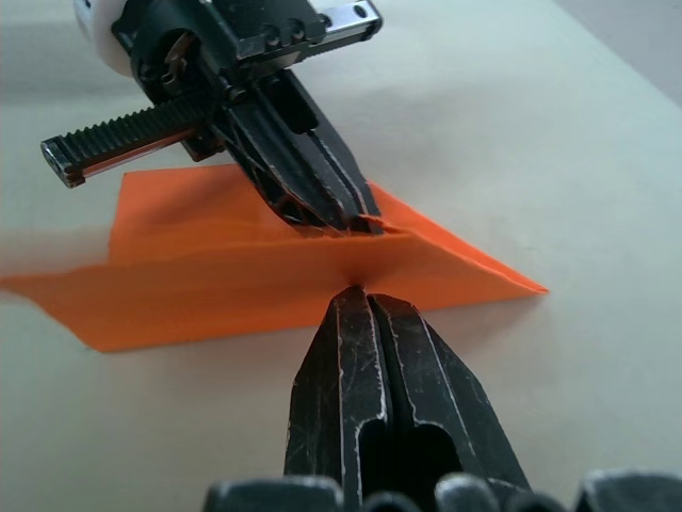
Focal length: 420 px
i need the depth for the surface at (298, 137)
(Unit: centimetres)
It's about 12.7 cm away.
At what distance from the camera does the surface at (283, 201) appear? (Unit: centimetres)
That's 13.2 cm.
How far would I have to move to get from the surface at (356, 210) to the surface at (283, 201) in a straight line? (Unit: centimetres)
My estimate is 2.3 cm.
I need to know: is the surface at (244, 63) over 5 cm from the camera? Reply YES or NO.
YES.
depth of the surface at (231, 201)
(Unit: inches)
Its depth is about 5.9 in.
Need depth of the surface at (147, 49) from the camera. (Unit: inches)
Looks like 4.9 in.
